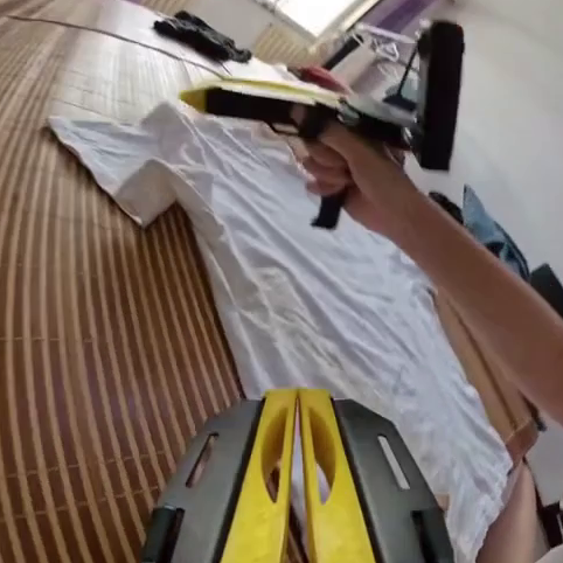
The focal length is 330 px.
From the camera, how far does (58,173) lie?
1.268ft

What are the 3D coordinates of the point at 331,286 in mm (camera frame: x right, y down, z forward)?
(93, 8, 626)

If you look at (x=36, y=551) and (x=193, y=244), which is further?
(x=193, y=244)

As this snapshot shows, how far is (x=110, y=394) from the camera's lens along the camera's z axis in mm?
255

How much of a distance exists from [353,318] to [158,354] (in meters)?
0.40

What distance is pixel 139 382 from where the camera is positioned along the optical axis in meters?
0.28

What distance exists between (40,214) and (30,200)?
2.8cm

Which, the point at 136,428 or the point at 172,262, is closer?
the point at 136,428

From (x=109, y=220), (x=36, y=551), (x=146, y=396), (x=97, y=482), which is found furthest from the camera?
(x=109, y=220)

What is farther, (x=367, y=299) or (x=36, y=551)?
(x=367, y=299)

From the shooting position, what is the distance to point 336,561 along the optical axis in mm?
50

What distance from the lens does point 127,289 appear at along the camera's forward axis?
34.8cm

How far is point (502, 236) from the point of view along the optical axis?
1.26 meters

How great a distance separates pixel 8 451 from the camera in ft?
0.55

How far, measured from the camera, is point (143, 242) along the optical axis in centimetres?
41.1

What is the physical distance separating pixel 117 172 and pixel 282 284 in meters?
0.30

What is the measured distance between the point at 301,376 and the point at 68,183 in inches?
15.81

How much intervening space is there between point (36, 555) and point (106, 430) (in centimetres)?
11.6

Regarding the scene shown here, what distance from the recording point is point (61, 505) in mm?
166

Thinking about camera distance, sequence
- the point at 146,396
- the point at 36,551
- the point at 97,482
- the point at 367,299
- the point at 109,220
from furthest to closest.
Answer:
the point at 367,299
the point at 109,220
the point at 146,396
the point at 97,482
the point at 36,551

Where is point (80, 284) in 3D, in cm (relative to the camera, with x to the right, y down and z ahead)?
(-20.5, -0.9, 30.8)

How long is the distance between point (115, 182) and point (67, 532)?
420mm

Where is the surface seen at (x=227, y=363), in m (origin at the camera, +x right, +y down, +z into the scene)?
(-0.063, 0.092, 0.368)
